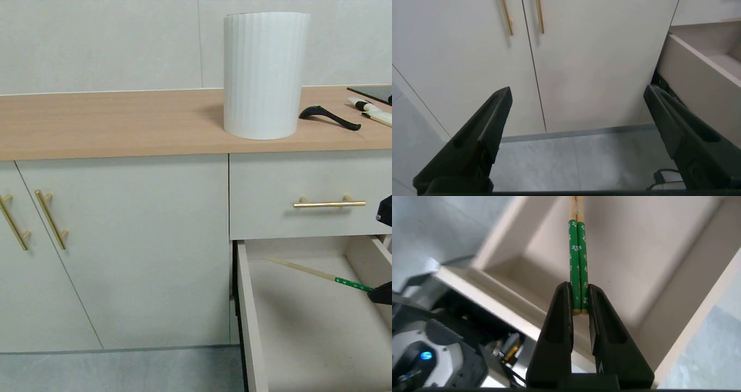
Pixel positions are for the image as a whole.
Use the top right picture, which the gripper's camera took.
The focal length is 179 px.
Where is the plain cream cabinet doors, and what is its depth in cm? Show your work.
Location: (599, 65)
Edges: (535, 66), (655, 66)
Size in pixels = 655 − 535 = 120 px
True size ≈ 39.0 cm
Depth = focal length × true size ÷ size in pixels = 179 × 39.0 ÷ 120 = 58.2 cm
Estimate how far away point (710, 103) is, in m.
0.417
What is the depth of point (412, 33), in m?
0.448
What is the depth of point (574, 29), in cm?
48.0
